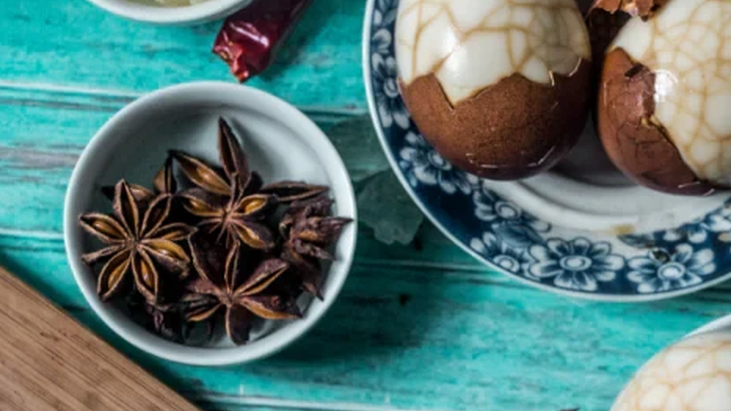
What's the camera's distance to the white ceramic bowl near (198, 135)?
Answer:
That's 430 millimetres.
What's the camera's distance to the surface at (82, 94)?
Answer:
That's 436 millimetres.
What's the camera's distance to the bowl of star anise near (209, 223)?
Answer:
That's 423 millimetres.
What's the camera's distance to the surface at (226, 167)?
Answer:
That's 423 millimetres.
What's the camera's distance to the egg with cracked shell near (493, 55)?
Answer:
That's 380 millimetres.
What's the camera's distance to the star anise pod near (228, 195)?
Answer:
That's 423 millimetres.
